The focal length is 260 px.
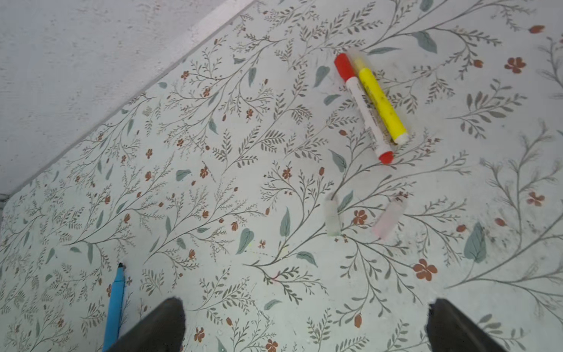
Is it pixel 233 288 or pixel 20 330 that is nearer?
pixel 233 288

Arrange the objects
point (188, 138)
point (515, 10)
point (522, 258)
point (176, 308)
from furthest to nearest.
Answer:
1. point (188, 138)
2. point (515, 10)
3. point (522, 258)
4. point (176, 308)

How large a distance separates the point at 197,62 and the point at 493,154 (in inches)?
18.28

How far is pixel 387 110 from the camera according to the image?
264mm

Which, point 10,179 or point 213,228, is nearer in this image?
point 213,228

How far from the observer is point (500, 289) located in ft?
0.65

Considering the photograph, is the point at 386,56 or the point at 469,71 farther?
the point at 386,56

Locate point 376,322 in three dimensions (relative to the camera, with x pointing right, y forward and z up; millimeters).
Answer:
(92, 238, -131)

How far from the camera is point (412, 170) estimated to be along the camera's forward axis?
0.25 meters

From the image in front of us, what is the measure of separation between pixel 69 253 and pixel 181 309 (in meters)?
0.55

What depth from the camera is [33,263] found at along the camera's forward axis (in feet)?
1.88

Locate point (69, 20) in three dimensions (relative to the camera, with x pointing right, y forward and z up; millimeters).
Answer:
(-339, 443, 237)

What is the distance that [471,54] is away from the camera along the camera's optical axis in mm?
246

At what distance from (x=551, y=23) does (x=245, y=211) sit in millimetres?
380

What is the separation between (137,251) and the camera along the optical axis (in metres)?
0.43

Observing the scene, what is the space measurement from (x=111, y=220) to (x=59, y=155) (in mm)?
309

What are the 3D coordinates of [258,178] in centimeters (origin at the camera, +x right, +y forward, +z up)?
(-2.8, 34.6, -0.3)

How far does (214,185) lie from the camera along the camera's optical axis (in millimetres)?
382

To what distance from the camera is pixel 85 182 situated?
21.79 inches

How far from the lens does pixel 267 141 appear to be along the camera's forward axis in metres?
0.35

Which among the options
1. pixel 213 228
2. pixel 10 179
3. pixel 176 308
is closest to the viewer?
pixel 176 308

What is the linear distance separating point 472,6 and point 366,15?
12.1cm

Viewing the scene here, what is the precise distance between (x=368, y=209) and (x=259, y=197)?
0.14 metres
